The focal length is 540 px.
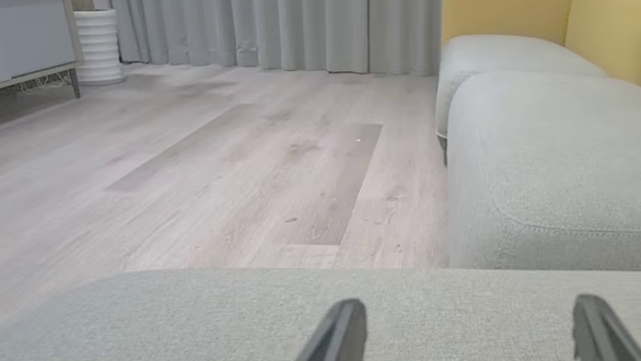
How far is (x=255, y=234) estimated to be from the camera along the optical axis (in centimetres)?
141.4

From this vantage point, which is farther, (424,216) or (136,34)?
(136,34)

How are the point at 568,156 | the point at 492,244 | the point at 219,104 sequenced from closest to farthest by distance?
the point at 492,244 < the point at 568,156 < the point at 219,104

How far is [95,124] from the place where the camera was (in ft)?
8.369

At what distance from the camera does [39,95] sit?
3157mm

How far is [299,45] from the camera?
3914 mm

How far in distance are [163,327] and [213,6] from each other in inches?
149.47

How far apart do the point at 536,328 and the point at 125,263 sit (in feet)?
3.716

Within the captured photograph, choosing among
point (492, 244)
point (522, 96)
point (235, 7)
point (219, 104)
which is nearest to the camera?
point (492, 244)

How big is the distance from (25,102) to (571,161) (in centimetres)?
286.4

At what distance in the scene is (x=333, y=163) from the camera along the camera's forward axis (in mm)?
1943

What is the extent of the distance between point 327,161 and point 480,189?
123.5 centimetres

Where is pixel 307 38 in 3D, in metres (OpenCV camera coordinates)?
(-0.059, -0.932, 3.889)

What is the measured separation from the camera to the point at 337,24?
3821 millimetres

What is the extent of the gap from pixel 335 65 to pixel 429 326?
3.663 meters

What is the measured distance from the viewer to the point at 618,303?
0.353m

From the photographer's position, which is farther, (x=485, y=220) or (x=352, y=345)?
(x=485, y=220)

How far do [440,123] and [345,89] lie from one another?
4.700 ft

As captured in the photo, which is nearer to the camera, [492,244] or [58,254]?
[492,244]

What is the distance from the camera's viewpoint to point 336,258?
126.9 centimetres

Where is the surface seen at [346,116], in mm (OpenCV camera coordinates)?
(127, -295, 2622)

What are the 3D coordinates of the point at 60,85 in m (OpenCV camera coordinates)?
(-1.350, -0.482, 3.388)

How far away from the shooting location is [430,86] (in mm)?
3336
